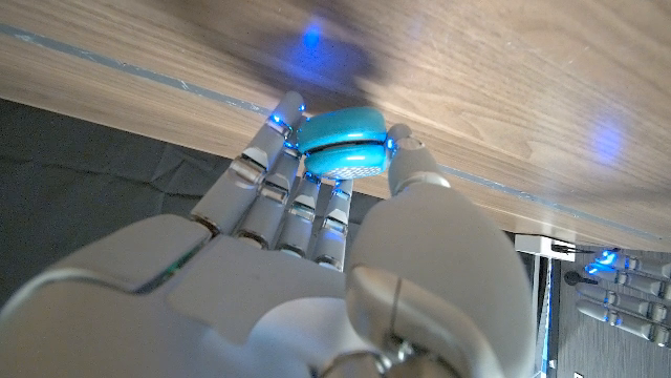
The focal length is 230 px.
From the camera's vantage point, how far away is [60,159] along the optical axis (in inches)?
18.24

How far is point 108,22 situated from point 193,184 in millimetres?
416

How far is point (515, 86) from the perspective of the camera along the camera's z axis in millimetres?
136

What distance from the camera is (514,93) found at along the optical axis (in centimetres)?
14.2

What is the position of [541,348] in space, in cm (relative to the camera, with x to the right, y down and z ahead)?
(140.3, 94.4, 154.7)

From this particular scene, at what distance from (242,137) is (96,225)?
0.424 meters

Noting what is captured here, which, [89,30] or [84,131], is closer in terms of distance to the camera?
[89,30]

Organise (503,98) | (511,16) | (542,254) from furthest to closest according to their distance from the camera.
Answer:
(542,254) → (503,98) → (511,16)

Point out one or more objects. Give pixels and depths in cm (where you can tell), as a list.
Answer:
- wooden table [503,95]: 14.5 cm
- turquoise phone [341,146]

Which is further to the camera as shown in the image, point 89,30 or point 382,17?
point 89,30

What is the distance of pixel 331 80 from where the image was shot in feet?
0.536

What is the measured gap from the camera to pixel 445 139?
21.4 cm

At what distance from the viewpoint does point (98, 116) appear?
35.5 centimetres

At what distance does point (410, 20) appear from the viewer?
0.358 ft

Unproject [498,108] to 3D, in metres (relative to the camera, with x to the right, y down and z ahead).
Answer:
(0.114, -0.054, 0.158)

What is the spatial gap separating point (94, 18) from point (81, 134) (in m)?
0.476

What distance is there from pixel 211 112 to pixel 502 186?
37.3cm

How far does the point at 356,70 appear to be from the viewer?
0.149 meters
